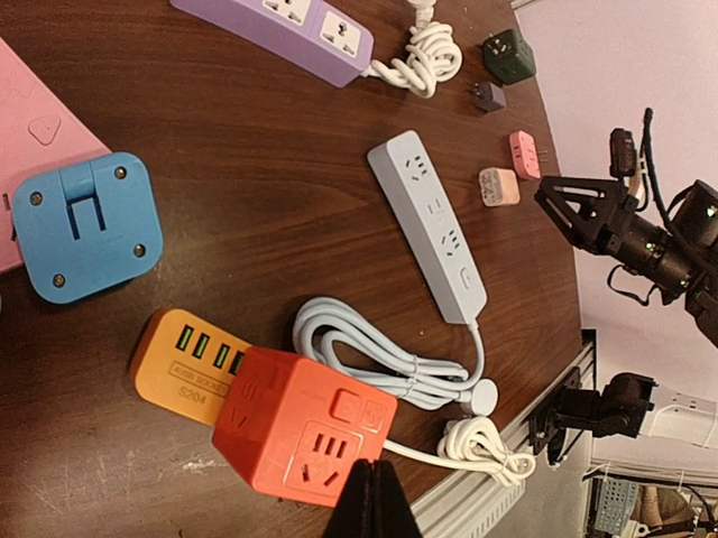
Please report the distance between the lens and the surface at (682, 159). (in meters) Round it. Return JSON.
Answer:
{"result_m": 0.47}
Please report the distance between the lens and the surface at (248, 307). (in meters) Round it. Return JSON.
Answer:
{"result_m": 0.22}
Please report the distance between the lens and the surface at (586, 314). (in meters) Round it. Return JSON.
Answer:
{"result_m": 0.67}
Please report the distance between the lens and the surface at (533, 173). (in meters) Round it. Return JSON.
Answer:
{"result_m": 0.48}
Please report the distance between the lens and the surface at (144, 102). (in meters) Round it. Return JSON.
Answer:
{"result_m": 0.18}
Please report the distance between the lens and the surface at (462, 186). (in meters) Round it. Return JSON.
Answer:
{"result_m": 0.38}
